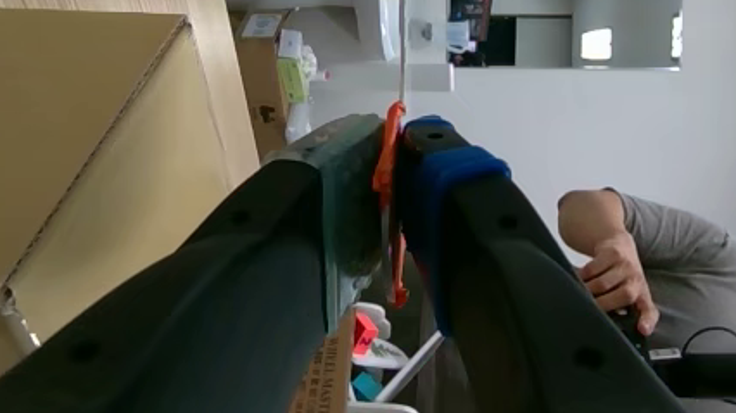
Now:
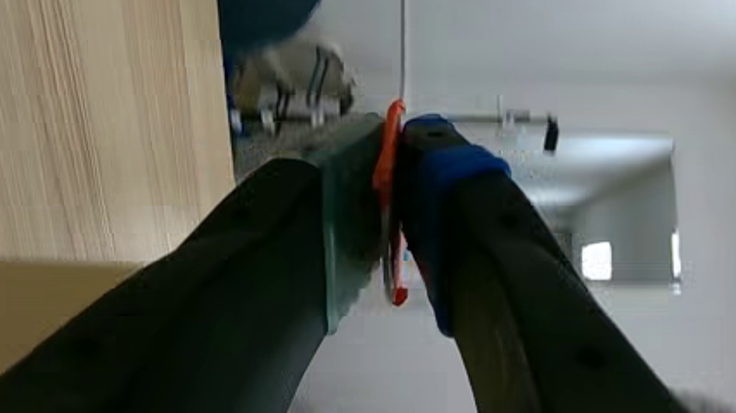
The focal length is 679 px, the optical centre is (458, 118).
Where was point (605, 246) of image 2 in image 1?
[606, 32]
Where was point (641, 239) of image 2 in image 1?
[642, 23]
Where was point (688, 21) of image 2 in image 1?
out of view
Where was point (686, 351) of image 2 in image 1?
[679, 129]
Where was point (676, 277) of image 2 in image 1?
[675, 59]
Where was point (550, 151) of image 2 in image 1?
out of view
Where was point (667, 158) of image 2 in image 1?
out of view
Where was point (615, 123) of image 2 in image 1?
out of view
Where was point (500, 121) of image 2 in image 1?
out of view
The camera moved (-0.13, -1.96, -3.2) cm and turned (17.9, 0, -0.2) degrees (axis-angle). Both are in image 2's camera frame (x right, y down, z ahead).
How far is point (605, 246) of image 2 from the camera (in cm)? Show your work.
In image 1: (606, 32)
Lens distortion: small
Without the rotation = (606, 32) rotated by (-17.9, 0, 0.2) degrees = (607, 247)
Shift in x = 607 − 605 = 2 px, too small to triangulate
Estimated depth ≈ 290.5 cm
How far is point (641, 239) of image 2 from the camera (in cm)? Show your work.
In image 1: (642, 23)
Lens distortion: small
Without the rotation = (642, 23) rotated by (-17.9, 0, 0.2) degrees = (643, 238)
Shift in x = 643 − 641 = 2 px, too small to triangulate
Estimated depth ≈ 269.1 cm
